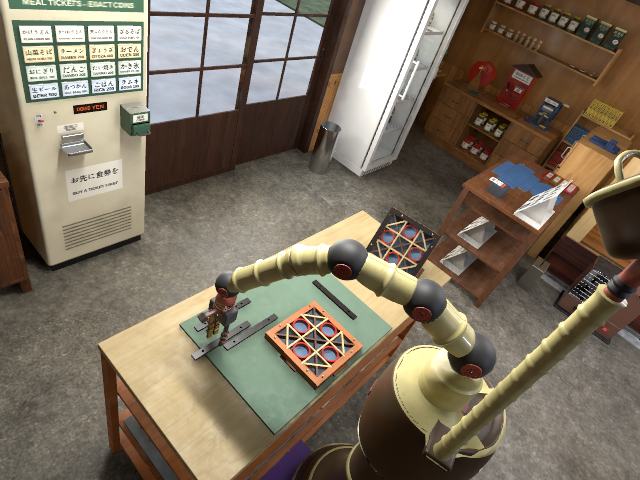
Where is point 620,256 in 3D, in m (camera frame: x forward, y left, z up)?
(0.641, -0.458, -0.025)

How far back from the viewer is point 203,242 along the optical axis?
303.8 cm

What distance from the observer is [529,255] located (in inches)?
163.54

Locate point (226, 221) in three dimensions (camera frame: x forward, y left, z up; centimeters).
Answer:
(327.5, 72.7, 14.4)

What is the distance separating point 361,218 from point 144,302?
4.562 ft

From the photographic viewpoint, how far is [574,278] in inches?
151.35

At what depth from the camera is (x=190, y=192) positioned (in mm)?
3413

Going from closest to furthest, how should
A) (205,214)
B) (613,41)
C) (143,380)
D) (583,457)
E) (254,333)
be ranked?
(143,380), (254,333), (583,457), (205,214), (613,41)

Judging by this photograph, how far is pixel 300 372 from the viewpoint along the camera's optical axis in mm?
1504

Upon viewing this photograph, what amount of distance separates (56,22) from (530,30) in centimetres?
485.9

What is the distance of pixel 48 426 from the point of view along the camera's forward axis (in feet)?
6.267

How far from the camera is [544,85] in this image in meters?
4.877

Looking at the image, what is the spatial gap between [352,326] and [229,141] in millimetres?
2332

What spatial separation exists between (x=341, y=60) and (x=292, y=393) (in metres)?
3.335

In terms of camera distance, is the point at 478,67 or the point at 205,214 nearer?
the point at 205,214

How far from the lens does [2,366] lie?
204.3 cm

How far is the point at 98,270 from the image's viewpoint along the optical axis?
2608mm

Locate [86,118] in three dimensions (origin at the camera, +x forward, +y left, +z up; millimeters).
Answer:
(2062, 1144, 595)

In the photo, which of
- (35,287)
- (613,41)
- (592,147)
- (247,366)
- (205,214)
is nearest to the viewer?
(247,366)

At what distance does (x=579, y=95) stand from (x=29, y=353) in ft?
18.063

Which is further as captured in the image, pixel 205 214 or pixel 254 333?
pixel 205 214

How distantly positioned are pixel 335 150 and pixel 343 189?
53.5 cm

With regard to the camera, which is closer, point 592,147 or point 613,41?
point 592,147
